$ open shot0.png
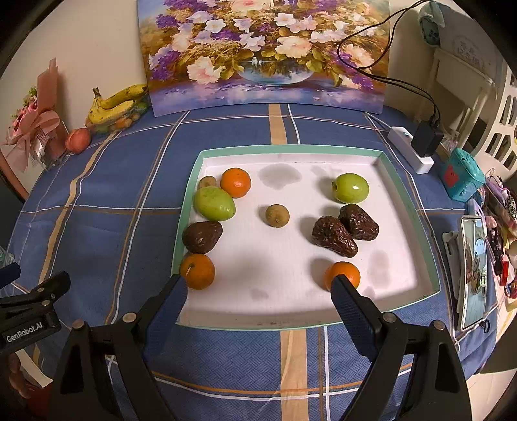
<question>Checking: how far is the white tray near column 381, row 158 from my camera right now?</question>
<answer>26.4 cm.</answer>
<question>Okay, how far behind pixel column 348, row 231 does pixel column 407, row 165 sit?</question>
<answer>9.1 cm.</answer>
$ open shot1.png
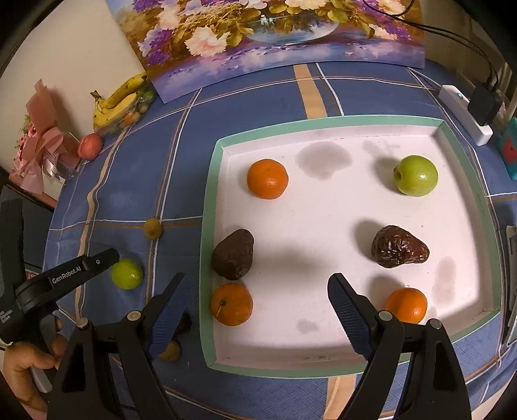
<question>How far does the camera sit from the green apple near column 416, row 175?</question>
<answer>12.8 cm.</answer>
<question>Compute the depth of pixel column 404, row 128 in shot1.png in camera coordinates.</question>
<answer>16.7 cm.</answer>
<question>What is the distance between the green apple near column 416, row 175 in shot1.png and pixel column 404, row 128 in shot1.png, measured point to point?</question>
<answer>8.6 cm.</answer>
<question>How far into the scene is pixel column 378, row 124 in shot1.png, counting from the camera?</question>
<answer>17.2 cm.</answer>
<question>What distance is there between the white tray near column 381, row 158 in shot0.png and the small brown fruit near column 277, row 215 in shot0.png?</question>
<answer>21.0 cm.</answer>
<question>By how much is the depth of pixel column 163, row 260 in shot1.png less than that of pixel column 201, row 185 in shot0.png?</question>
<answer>3.4 cm.</answer>
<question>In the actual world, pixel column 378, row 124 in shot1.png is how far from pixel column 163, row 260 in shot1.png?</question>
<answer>29.1 cm.</answer>
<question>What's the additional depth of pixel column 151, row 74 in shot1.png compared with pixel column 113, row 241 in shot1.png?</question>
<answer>4.0 cm.</answer>
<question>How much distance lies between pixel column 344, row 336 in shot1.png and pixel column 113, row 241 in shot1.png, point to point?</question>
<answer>32.4 cm.</answer>
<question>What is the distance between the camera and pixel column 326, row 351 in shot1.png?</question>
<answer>13.3 cm.</answer>
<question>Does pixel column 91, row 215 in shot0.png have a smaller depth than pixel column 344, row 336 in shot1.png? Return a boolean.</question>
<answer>False</answer>
